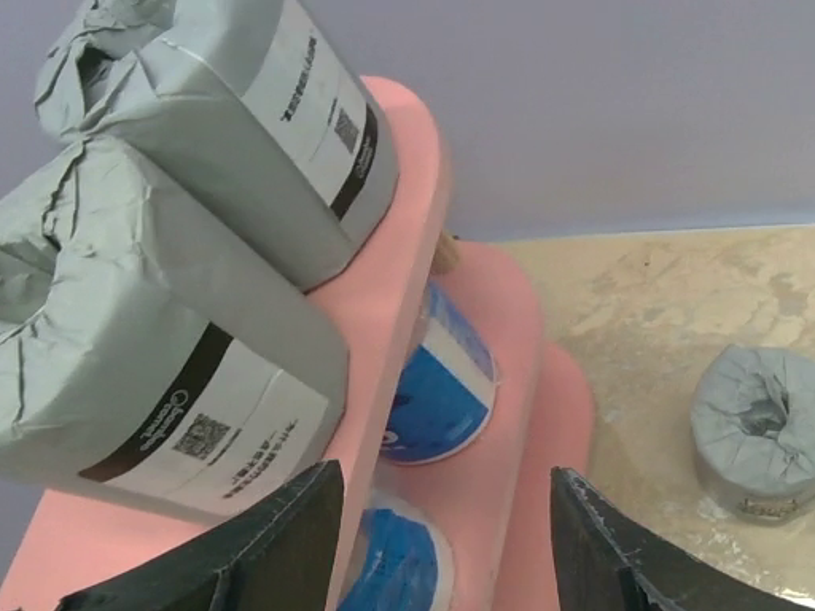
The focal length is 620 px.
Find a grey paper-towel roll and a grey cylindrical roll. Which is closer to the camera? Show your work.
Grey paper-towel roll: pixel (144, 368), depth ≈ 17.2 cm
Grey cylindrical roll: pixel (771, 409), depth ≈ 43.5 cm
Depths: 17.2 < 43.5
Answer: grey paper-towel roll
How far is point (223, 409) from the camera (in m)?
0.198
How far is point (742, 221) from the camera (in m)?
0.624
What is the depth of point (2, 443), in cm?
16.1
